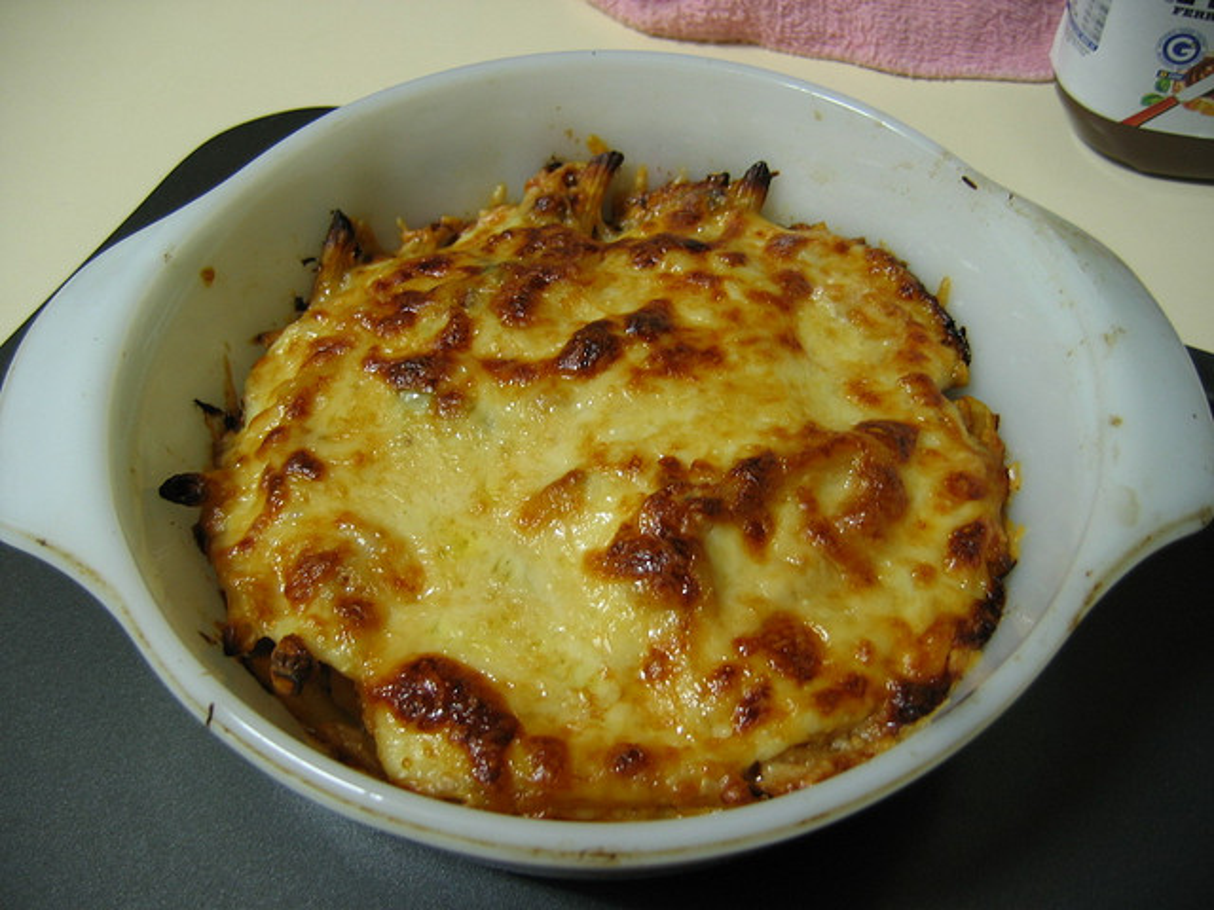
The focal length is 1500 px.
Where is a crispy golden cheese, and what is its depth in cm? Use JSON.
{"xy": [611, 501], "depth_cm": 29.7}
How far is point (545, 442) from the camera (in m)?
0.31
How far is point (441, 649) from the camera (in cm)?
28.5
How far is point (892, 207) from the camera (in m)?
0.36
